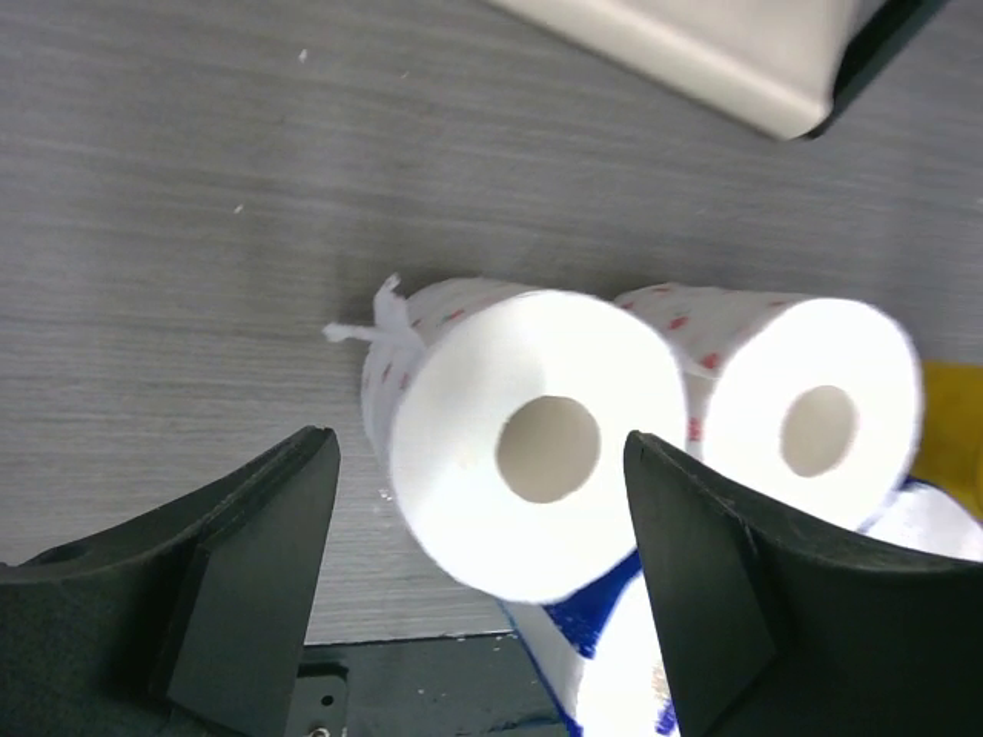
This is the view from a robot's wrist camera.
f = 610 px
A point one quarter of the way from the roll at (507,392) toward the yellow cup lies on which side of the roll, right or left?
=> Right.
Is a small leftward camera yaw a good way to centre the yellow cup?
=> No.
